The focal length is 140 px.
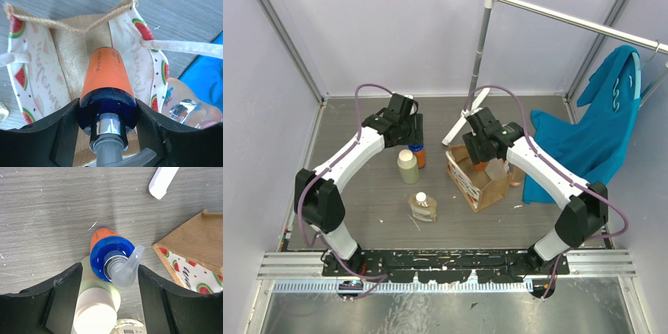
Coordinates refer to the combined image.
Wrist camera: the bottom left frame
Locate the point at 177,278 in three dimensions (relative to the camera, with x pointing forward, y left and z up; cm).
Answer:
(31.9, -15.6, -6.5)

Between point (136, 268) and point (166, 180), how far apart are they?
0.710 feet

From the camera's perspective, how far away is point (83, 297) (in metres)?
0.153

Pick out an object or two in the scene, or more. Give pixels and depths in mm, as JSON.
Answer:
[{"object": "bright blue collar", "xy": [102, 241], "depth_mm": 151}, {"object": "white cap", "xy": [96, 309], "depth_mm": 140}, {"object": "grey table", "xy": [52, 209], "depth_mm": 257}]

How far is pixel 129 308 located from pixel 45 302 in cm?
29.8

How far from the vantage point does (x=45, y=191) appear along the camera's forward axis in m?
0.248

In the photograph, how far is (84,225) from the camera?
0.272 metres

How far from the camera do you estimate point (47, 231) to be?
26.5 centimetres

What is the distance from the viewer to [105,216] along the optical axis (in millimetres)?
273

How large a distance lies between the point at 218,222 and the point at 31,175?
1.155ft

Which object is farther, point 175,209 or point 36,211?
point 175,209

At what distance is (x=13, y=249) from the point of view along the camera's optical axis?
0.265m

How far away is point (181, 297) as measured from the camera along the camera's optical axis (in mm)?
59

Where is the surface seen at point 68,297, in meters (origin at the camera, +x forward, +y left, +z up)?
(0.105, 0.033, -0.035)

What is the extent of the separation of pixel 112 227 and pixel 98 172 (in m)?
0.104

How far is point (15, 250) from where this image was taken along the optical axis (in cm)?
26.6

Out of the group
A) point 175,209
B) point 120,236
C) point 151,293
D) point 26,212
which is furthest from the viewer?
point 175,209
